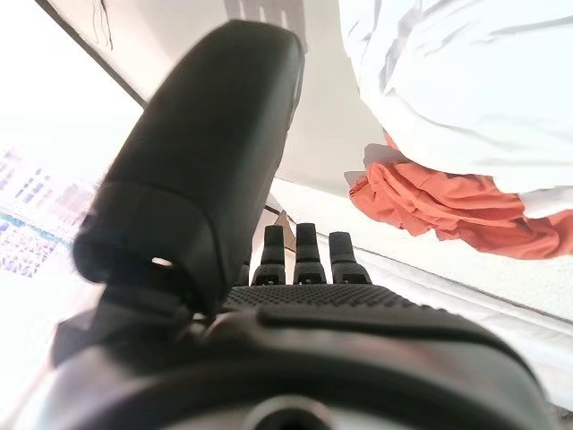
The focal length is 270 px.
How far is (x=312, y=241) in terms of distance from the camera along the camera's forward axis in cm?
18.4

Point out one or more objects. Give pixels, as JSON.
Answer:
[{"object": "orange cloth", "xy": [448, 202]}, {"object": "white cloth", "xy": [465, 81]}]
